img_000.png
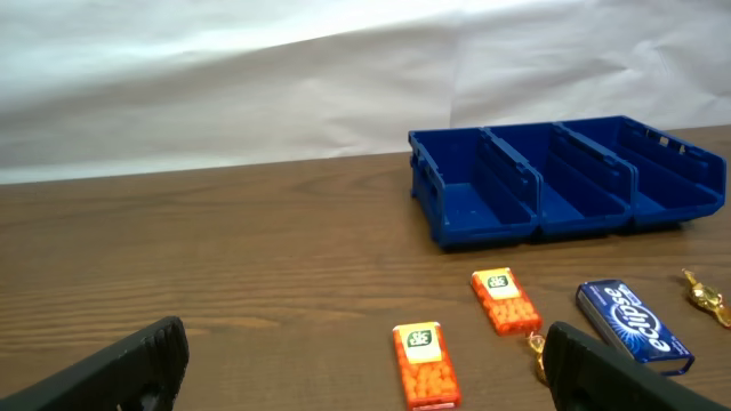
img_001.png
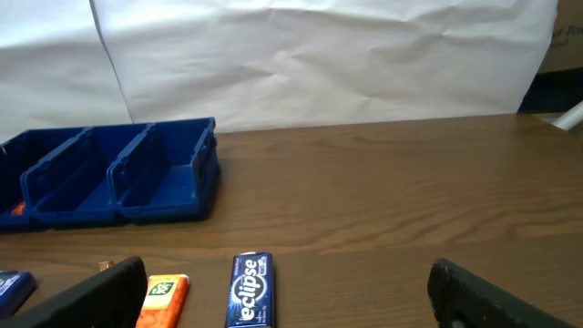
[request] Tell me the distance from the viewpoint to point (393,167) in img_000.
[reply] 58.6 centimetres from the camera.
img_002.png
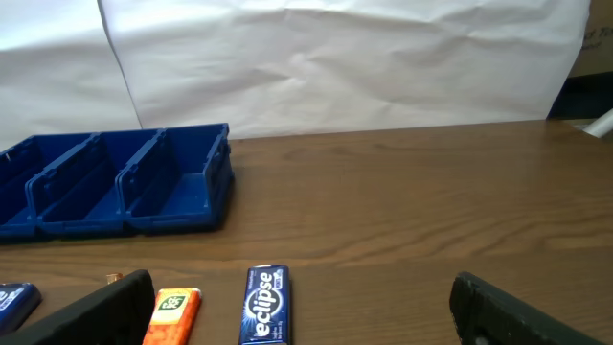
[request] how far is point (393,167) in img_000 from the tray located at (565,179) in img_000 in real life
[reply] Roughly 24.1 centimetres.
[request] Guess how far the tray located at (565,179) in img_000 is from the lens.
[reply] About 46.0 centimetres.
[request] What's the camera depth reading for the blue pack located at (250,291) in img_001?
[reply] It's 26.1 centimetres away.
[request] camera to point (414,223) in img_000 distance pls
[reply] Its depth is about 44.7 centimetres.
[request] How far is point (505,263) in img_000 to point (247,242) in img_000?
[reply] It's about 28.4 centimetres.
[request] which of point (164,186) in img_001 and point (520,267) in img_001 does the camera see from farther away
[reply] That would be point (164,186) in img_001.
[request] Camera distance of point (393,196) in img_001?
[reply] 40.8 centimetres, roughly.
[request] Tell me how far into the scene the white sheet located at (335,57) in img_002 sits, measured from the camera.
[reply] I'd estimate 54.8 centimetres.
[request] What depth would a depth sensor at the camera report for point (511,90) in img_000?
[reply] The depth is 59.1 centimetres.
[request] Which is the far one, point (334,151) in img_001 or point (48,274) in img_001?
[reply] I'd go with point (334,151) in img_001.
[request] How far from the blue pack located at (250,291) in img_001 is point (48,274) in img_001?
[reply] I'd say 23.2 centimetres.
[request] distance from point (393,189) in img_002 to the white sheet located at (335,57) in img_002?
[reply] Looks like 25.7 centimetres.
